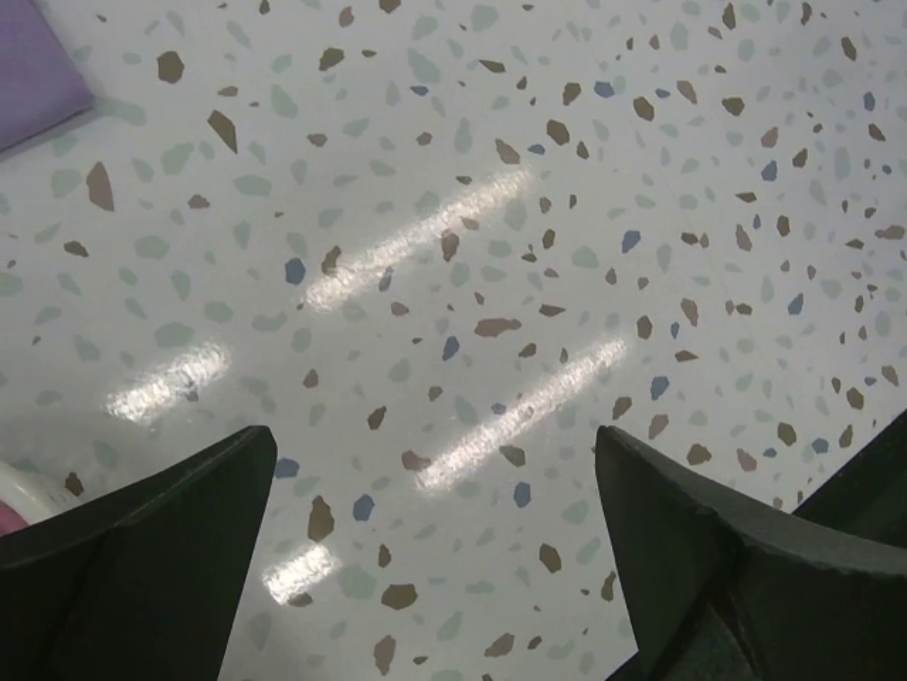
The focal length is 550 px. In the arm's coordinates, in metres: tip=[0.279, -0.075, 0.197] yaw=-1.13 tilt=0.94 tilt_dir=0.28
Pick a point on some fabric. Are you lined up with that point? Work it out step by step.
Fabric: pixel (43, 88)
Spot straight below the gripper: (376, 410)
Offset right in the picture ≈ -0.174 m
Offset up in the picture ≈ 0.165 m
Picture right, in the arm's axes = (cos(yaw), sin(yaw)) = (cos(-1.13), sin(-1.13)) = (0.427, -0.904)
Picture up, in the arm's axes = (-sin(yaw), cos(yaw)) = (0.904, 0.427)
Move = offset right * picture right + offset up * picture up = -0.174 * (0.427, -0.904) + 0.165 * (0.904, 0.427) = (0.075, 0.228) m
Goal = tip + move = (0.279, -0.075) + (0.075, 0.228) = (0.354, 0.153) m
Length of the move = sqrt(0.075^2 + 0.228^2) = 0.240 m
Lined up (within 0.02 m)? 0.240 >= 0.02, so no
